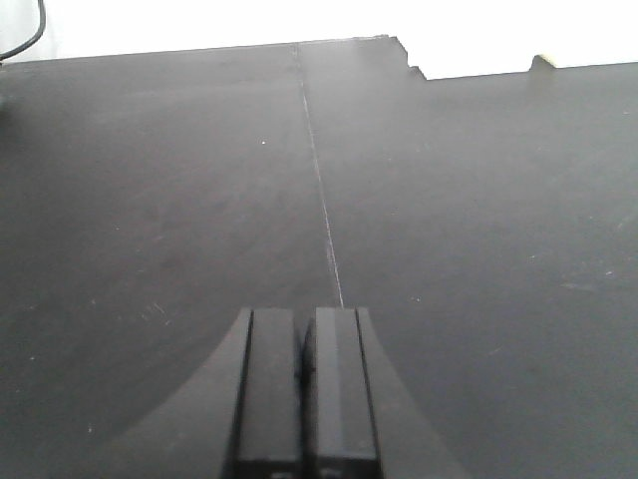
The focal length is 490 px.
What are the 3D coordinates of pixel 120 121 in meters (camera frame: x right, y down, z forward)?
(-0.213, -0.110, 0.564)

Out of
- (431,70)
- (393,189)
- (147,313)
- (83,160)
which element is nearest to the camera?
(147,313)

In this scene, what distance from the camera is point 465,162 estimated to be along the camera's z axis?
43.3 centimetres

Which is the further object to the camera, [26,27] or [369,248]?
[26,27]

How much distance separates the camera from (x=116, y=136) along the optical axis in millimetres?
534

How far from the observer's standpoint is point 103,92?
63.7 centimetres

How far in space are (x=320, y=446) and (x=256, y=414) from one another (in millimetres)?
13

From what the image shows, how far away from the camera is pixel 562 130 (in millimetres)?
485

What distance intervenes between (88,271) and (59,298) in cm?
2.6

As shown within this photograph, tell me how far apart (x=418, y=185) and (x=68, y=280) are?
0.889 ft

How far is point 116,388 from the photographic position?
0.874 ft

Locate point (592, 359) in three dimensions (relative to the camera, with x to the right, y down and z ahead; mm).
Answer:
(154, 77, 268)

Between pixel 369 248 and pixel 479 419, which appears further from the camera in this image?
pixel 369 248

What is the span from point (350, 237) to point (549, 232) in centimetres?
14.2

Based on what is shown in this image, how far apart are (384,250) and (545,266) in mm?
105

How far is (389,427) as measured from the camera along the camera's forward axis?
2.95 inches

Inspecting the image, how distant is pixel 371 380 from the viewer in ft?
0.283

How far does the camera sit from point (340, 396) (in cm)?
8.2

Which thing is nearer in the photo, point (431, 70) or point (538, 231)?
point (538, 231)

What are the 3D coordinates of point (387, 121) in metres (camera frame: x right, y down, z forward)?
(0.084, -0.101, 0.515)

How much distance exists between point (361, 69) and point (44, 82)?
1.407 feet

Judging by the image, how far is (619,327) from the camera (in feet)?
0.929

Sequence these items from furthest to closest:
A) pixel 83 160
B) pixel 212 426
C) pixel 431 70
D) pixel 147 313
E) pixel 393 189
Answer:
pixel 431 70 > pixel 83 160 > pixel 393 189 > pixel 147 313 > pixel 212 426
